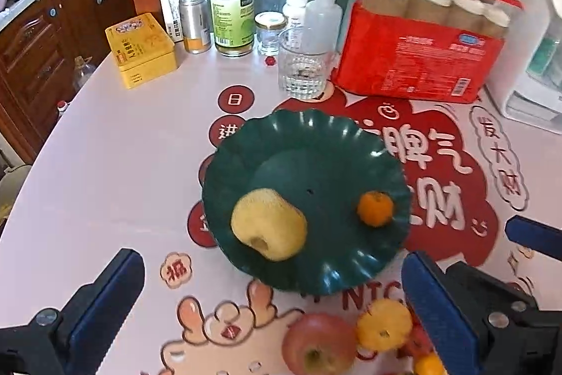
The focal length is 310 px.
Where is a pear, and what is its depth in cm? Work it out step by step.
Pixel: (266, 222)
Edge pixels: (238, 200), (300, 250)
Apparent span = sqrt((300 - 238)**2 + (250 - 200)**2) = 80 px
Actual span ~ 7.5 cm
Depth = focal length * actual span / apparent span = 310 * 7.5 / 80 = 29.1 cm
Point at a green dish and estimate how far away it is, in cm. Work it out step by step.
Pixel: (316, 158)
Edge pixels: (216, 151), (398, 251)
Apparent span = sqrt((398 - 216)**2 + (251 - 151)**2) = 208 px
Actual span ~ 23.7 cm
Depth = focal length * actual span / apparent span = 310 * 23.7 / 208 = 35.3 cm
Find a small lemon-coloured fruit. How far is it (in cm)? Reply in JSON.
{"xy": [383, 328], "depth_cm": 22.9}
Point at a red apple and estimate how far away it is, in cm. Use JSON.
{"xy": [319, 346], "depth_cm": 21.3}
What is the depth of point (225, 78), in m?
0.489
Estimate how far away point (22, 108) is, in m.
0.912
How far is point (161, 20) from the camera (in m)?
0.560
